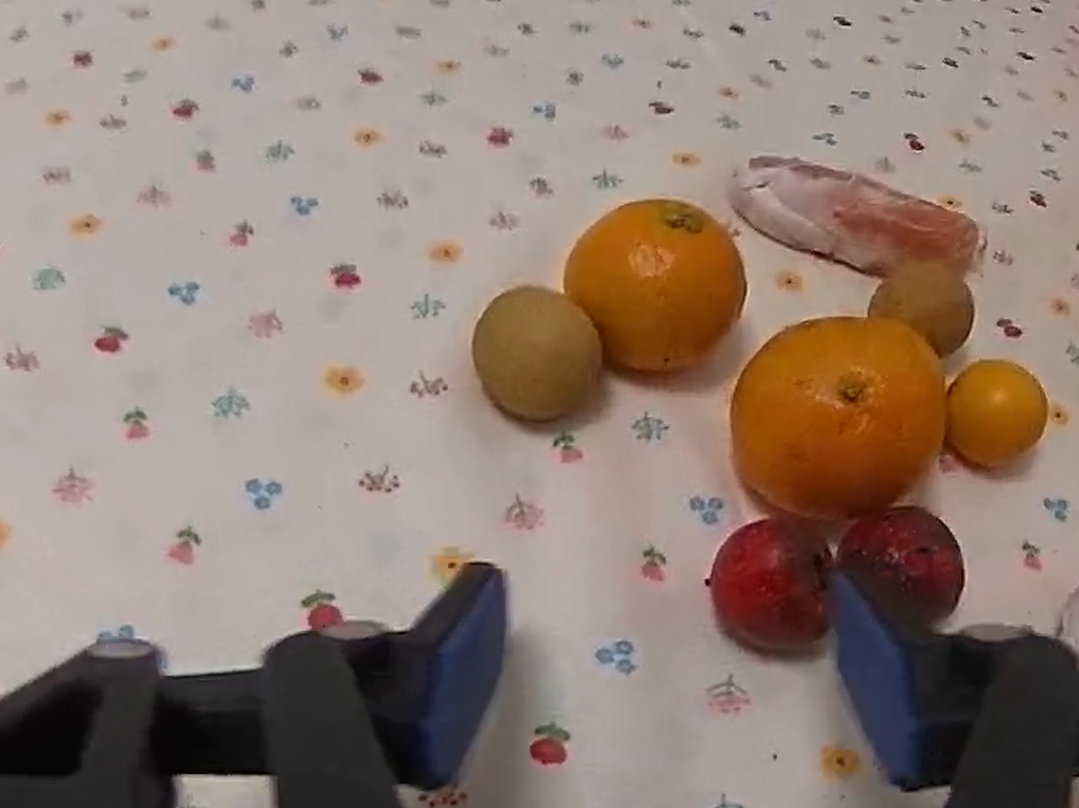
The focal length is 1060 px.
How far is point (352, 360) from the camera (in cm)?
21.8
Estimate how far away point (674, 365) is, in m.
0.228
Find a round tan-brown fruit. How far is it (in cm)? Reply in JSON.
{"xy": [532, 339], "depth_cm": 20.8}
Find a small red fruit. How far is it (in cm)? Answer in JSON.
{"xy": [769, 576], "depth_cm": 18.1}
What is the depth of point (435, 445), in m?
0.207
